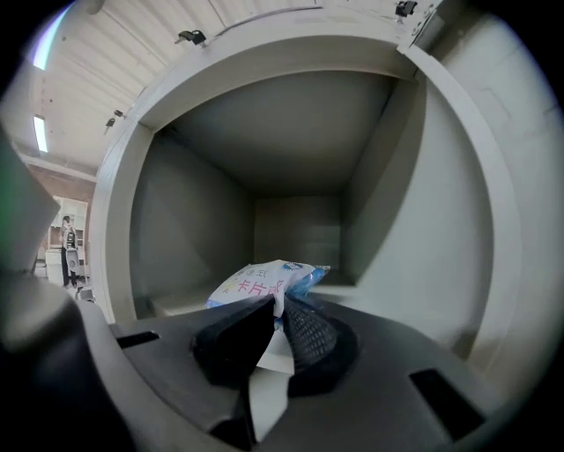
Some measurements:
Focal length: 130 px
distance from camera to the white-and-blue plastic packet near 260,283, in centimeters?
Looks like 13 cm.

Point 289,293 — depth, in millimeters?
Roughly 110 mm from the viewpoint.

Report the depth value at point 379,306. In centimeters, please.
The depth is 13 cm.

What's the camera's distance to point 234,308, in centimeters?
Its depth is about 8 cm.

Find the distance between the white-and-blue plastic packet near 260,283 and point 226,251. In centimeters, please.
Approximately 22 cm.

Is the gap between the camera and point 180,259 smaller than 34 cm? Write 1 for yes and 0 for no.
1

